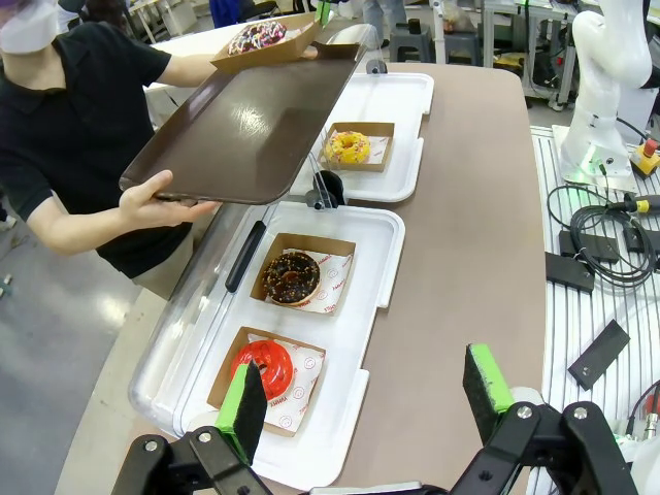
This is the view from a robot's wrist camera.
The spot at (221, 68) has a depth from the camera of 19 inches.
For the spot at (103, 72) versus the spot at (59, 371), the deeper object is the spot at (59, 371).
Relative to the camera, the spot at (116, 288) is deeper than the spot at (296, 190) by 44 inches.
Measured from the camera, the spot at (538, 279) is 21 inches away.
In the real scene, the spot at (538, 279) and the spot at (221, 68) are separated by 23 inches, point to point.
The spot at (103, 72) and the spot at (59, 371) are 69 inches apart.
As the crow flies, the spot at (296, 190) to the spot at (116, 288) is 63 inches.
